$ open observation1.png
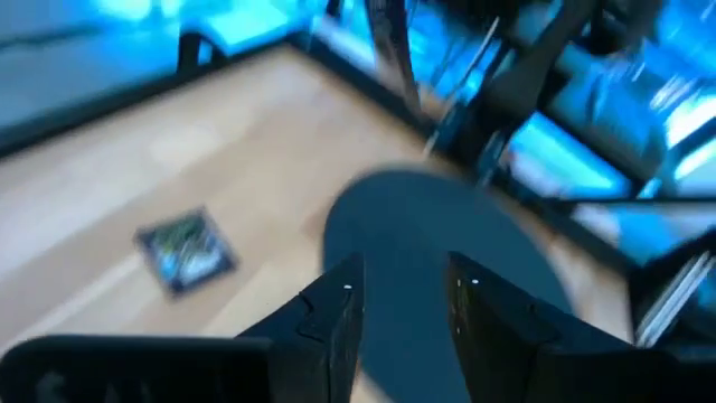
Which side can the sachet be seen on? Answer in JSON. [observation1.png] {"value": "left"}
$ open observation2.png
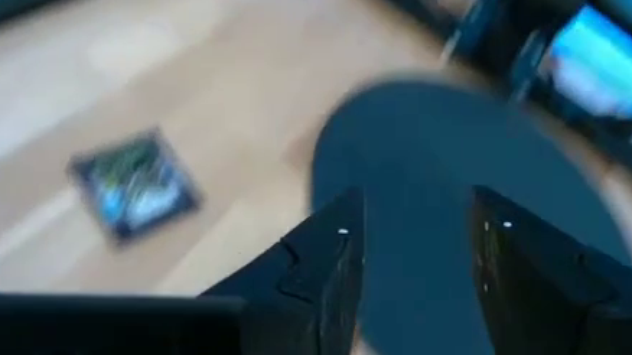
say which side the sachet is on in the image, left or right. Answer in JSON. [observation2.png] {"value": "left"}
